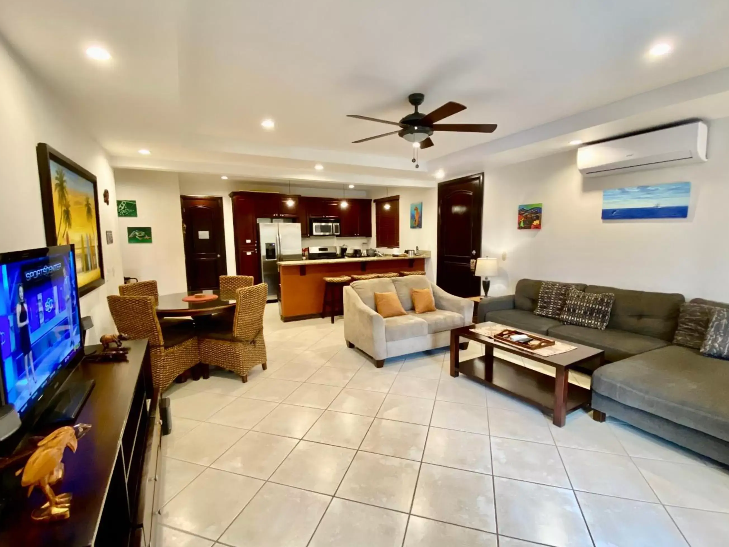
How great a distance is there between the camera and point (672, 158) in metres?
3.09

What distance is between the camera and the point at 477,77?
2.58 m

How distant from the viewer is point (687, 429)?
2.03 metres

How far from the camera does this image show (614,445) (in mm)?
2173

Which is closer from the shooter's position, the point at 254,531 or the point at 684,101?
the point at 254,531

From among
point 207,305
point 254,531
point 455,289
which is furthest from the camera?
point 455,289

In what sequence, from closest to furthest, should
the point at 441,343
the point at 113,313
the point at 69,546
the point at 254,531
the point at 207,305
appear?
the point at 69,546 → the point at 254,531 → the point at 113,313 → the point at 207,305 → the point at 441,343

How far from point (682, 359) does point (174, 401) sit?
13.5 feet

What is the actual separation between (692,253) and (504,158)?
2.27m

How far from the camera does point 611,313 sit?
3.49 m

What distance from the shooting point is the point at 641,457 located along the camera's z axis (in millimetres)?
2050

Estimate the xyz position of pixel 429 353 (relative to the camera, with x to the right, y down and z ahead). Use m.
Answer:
(0.77, 0.95, 3.89)

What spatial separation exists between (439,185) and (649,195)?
3.29 metres

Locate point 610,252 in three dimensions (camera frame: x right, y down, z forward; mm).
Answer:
(2828, -237, 3778)

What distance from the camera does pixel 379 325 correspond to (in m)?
3.37

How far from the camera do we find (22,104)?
1846 mm

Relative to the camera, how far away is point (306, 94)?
2841mm

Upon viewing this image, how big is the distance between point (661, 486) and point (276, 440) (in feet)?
7.54

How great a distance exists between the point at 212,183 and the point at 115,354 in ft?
17.4

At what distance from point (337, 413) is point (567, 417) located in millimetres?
1765

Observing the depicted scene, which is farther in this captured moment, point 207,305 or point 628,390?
point 207,305

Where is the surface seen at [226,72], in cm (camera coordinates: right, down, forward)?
(-102, -149, 245)

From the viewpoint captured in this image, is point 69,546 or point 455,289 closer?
point 69,546
